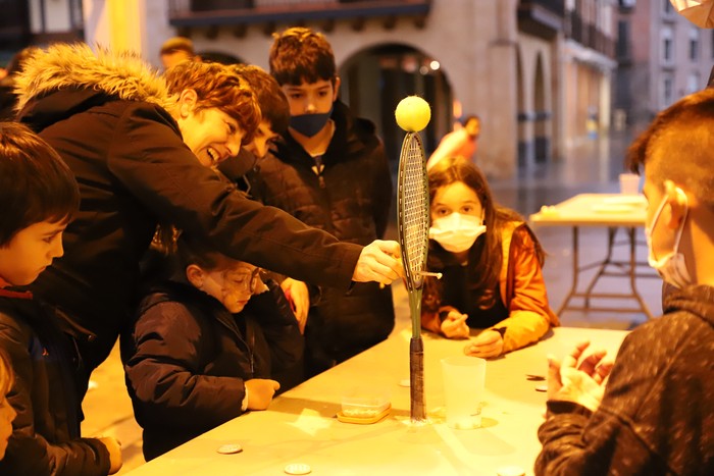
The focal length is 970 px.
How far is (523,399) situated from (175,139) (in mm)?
1065

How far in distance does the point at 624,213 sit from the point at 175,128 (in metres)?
4.28

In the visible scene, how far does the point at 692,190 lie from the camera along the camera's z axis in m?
1.47

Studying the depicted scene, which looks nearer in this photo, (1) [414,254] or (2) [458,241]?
(1) [414,254]

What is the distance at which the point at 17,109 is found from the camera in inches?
102

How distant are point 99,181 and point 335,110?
50.2 inches

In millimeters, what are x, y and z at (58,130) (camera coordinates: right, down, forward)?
(-735, -264, 2387)

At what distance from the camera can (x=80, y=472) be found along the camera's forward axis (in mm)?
1979

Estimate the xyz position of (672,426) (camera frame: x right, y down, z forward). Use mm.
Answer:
(452, 270, 1388)

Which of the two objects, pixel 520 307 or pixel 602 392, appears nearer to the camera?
pixel 602 392

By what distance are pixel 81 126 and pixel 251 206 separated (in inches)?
19.1

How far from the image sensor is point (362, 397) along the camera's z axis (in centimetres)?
238

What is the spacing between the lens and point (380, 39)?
19.8 m

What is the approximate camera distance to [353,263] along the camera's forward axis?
7.24 ft

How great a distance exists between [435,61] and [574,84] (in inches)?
520

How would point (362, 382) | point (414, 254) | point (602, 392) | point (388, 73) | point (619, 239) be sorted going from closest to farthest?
1. point (602, 392)
2. point (414, 254)
3. point (362, 382)
4. point (619, 239)
5. point (388, 73)

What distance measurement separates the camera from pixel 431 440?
2.10 metres

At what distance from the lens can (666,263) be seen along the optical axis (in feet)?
4.98

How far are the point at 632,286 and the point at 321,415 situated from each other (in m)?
5.23

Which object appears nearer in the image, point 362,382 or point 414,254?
point 414,254

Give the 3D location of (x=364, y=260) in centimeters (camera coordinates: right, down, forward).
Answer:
(2, 5, 219)

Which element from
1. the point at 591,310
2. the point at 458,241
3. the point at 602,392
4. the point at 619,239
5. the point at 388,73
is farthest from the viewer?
the point at 388,73

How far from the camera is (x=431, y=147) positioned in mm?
25062
